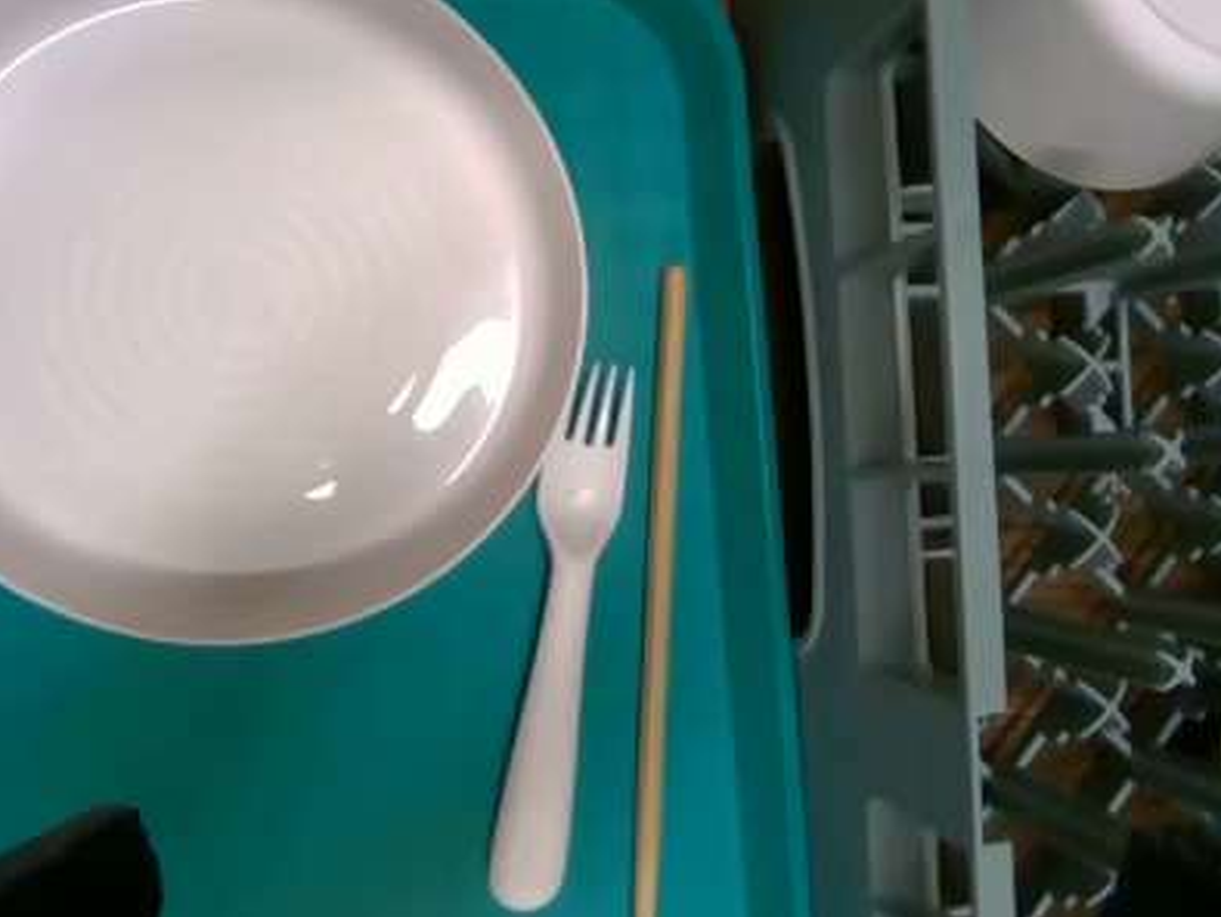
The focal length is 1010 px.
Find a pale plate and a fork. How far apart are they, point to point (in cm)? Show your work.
Pale plate: pixel (196, 264), depth ≈ 27.0 cm
Fork: pixel (584, 475), depth ≈ 29.3 cm
Difference across the image ≈ 11.7 cm
Depth difference = 29.3 − 27.0 = 2.3 cm
Distance = √(difference across the image² + depth difference²) = √(11.7² + 2.3²) = 11.9 cm
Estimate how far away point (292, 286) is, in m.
0.276
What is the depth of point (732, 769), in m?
0.314
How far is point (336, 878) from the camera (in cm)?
28.6
